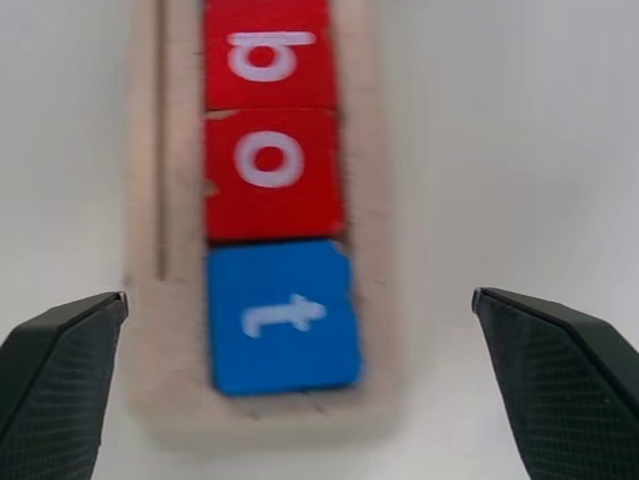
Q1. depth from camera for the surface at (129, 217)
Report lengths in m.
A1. about 0.107 meters

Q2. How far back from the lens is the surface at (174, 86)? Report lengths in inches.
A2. about 4.5 inches

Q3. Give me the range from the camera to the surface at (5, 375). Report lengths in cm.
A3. about 6.2 centimeters

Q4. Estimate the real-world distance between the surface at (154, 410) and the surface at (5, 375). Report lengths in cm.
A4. about 3.9 centimeters

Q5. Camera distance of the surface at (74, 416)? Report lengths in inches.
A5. about 2.9 inches

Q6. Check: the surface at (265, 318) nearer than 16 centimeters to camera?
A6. yep

